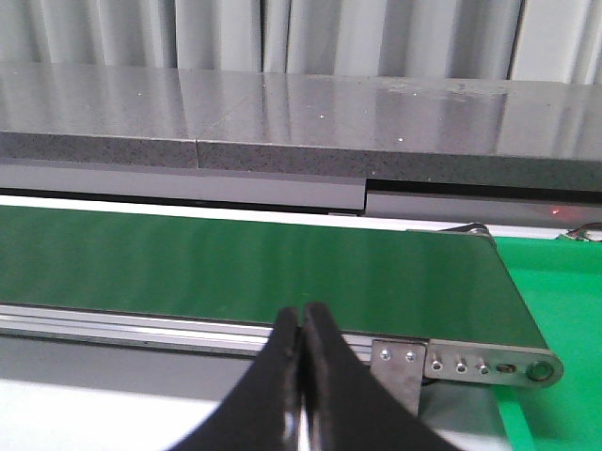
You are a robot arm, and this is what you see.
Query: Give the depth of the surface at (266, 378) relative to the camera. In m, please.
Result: Somewhere near 0.080 m.
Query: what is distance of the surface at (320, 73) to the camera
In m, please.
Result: The depth is 1.220 m.
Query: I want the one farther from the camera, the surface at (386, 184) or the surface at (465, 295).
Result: The surface at (386, 184) is the farther one.
